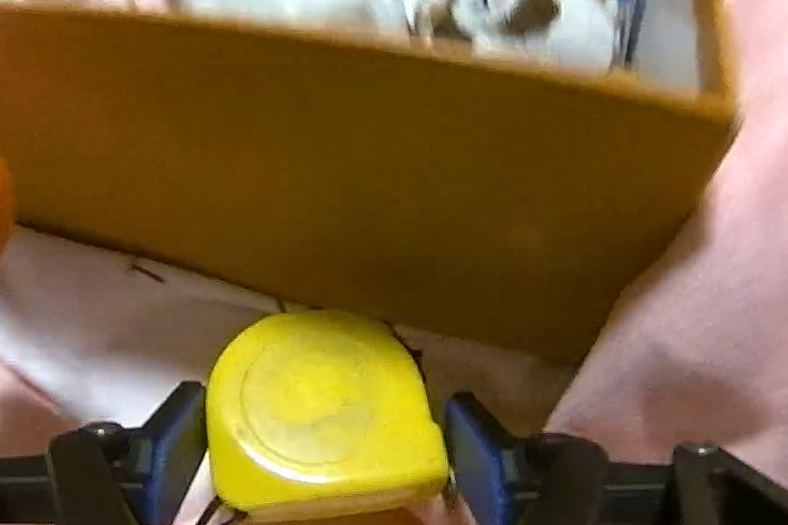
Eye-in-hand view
In reality, the yellow tape measure at pixel (x=328, y=412) is 4.5 centimetres wide.
The range from the camera to the yellow tape measure at pixel (x=328, y=412) is 13.2 centimetres.
